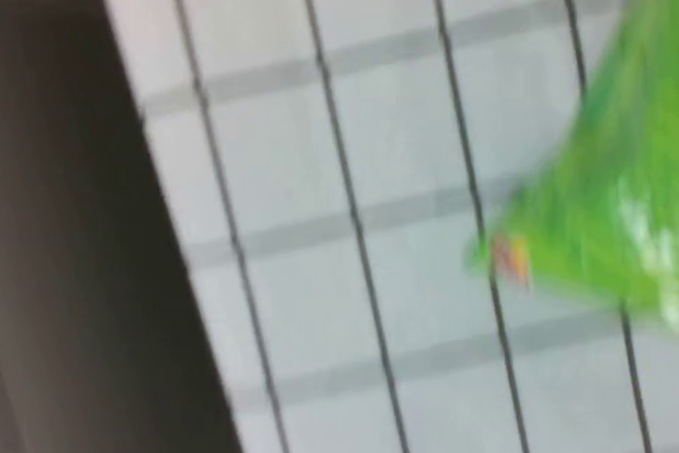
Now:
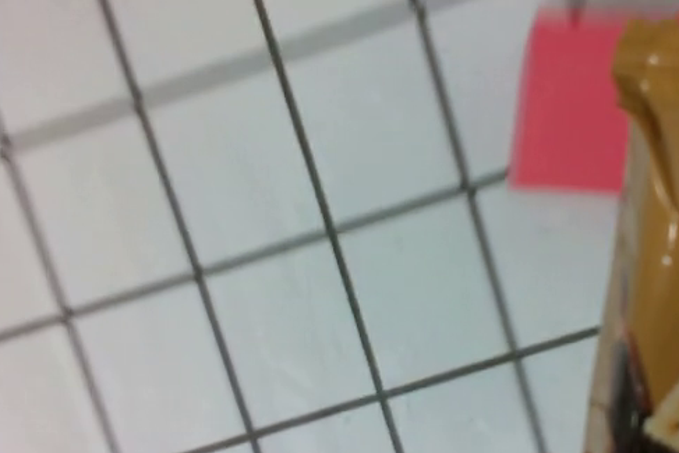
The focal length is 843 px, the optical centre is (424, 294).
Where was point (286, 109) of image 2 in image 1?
out of view
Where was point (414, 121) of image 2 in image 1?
out of view
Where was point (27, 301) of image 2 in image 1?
out of view
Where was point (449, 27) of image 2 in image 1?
out of view
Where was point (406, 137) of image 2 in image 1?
out of view
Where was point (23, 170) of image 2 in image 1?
out of view
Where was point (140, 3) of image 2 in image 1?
out of view
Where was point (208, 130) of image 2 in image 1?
out of view
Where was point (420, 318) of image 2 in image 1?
out of view
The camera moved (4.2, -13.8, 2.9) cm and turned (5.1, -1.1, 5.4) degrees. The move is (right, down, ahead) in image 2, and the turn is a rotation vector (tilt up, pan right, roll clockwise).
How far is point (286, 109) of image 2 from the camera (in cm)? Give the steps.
In image 1: out of view, so can't triangulate
Depth by eye: about 24.4 cm
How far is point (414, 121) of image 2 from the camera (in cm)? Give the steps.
In image 1: out of view, so can't triangulate
Depth by eye: about 23.9 cm
